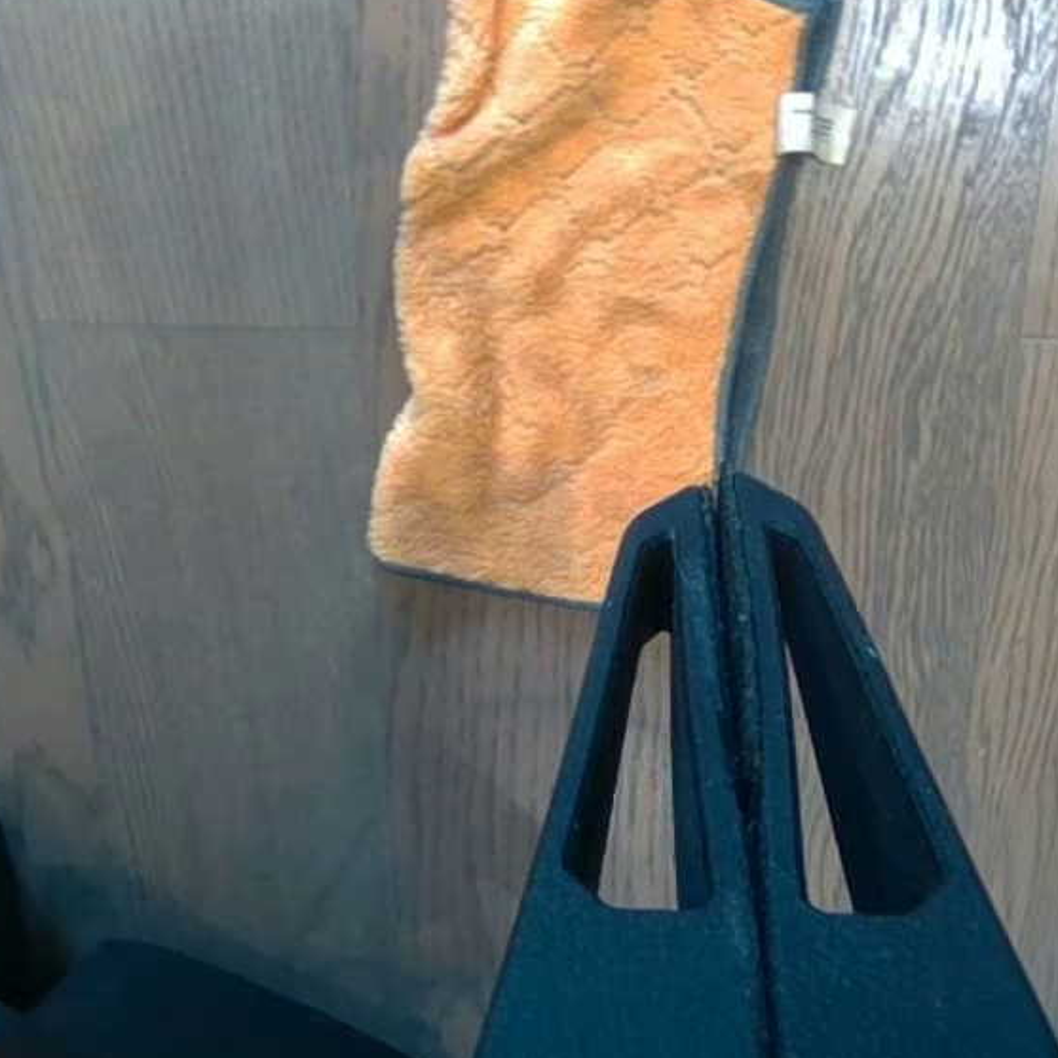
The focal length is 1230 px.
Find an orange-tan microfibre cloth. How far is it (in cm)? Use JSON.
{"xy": [591, 173], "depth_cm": 43.9}
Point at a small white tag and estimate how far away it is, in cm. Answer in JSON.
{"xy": [812, 122], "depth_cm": 43.5}
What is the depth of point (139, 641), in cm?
52.4
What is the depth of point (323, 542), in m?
0.505
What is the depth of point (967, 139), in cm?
43.8
